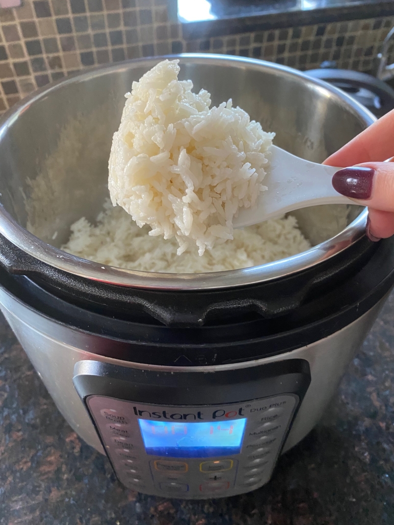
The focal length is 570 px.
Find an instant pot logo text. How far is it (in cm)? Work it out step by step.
Position in the image: (189, 415)
Edge pixels: (136, 415), (244, 415)
Size in the image = 244 − 136 = 108 px
Real size ≈ 6.3 cm
Depth = focal length × real size / size in the image = 570 × 6.3 / 108 = 33.2 cm
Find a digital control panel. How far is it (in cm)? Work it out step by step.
Position in the image: (192, 444)
Edge pixels: (104, 444), (283, 442)
Size in the image = √((283 − 104)² + (444 − 442)²) = 179 px
Real size ≈ 11.3 cm
Depth = focal length × real size / size in the image = 570 × 11.3 / 179 = 36.0 cm
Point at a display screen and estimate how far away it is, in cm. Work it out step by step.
Position in the image: (192, 438)
Edge pixels: (142, 438), (242, 437)
Size in the image = √((242 − 142)² + (438 − 437)²) = 100 px
Real size ≈ 6.2 cm
Depth = focal length × real size / size in the image = 570 × 6.2 / 100 = 35.3 cm
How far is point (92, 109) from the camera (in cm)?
49.7
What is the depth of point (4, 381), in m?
0.473
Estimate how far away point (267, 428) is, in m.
0.353
